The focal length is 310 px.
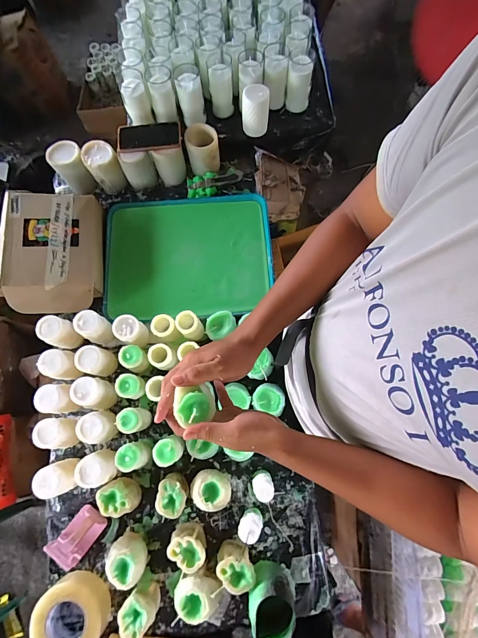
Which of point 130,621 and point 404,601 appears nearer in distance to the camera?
point 130,621

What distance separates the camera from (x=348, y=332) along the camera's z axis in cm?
38.2

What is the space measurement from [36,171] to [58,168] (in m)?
0.688

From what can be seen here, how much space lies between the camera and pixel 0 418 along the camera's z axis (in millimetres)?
1099

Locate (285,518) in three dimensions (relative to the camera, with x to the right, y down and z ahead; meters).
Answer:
(0.100, 0.428, 0.677)

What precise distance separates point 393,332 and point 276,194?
3.421 ft

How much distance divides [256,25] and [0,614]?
2.079 m

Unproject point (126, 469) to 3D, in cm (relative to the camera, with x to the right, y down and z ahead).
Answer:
(-22.4, 30.0, 62.8)

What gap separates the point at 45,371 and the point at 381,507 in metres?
0.656

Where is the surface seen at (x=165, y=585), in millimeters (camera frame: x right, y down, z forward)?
(-153, 549, 650)

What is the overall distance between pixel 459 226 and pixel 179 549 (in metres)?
0.690

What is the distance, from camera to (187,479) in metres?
0.697

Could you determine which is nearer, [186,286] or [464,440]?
[464,440]

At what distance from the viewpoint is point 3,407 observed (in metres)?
1.210

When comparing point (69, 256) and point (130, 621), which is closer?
point (130, 621)

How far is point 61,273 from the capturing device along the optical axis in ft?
2.429

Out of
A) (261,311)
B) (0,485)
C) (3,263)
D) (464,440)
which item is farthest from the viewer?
(0,485)

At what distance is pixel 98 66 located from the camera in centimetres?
143.4

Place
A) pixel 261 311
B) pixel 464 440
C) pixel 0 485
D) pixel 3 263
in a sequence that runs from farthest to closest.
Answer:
pixel 0 485, pixel 3 263, pixel 261 311, pixel 464 440

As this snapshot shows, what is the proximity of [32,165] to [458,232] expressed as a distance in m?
1.625

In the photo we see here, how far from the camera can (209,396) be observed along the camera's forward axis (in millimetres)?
399

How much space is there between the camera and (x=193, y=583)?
0.589 m

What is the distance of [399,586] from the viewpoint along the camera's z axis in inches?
29.12
